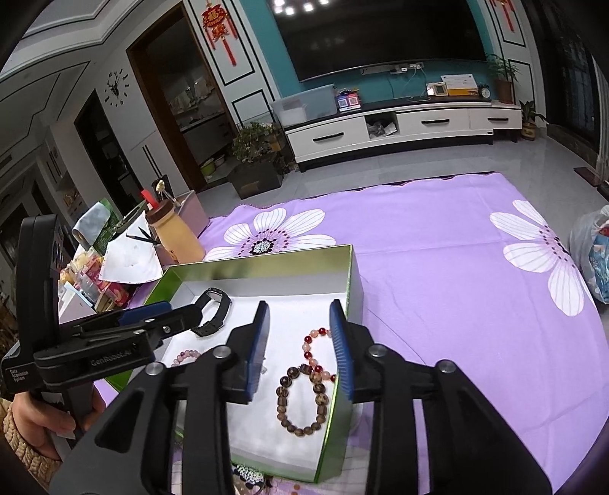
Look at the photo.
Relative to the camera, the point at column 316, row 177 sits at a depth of 1.7 metres.
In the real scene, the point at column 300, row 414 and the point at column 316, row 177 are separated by 1.6 metres, point to point.
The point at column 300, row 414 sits 0.2 metres from the camera.
